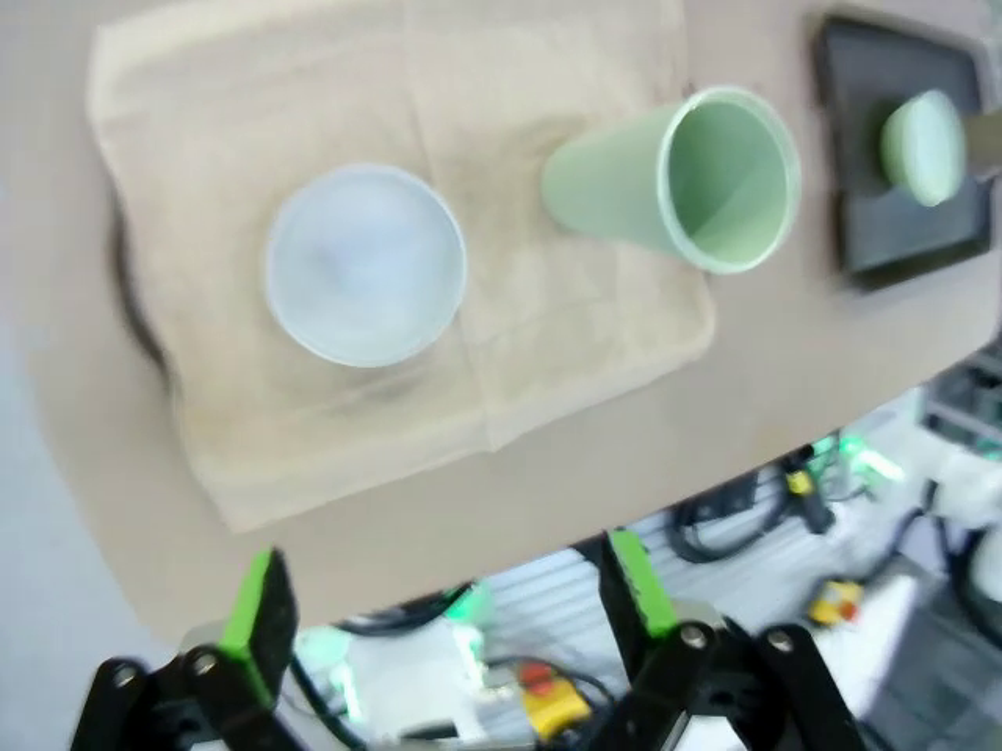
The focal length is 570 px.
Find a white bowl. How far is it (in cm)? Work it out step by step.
Position in the image: (367, 251)
Opposite edges: (266, 265), (465, 265)
Apparent size = 465 − 266 = 199 px
True size ≈ 12.1 cm
Depth = focal length × true size / apparent size = 570 × 12.1 / 199 = 34.7 cm
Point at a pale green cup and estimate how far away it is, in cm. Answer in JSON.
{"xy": [694, 180], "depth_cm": 30.0}
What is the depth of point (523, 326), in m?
0.392
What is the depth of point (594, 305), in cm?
40.1
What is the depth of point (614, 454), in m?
0.470
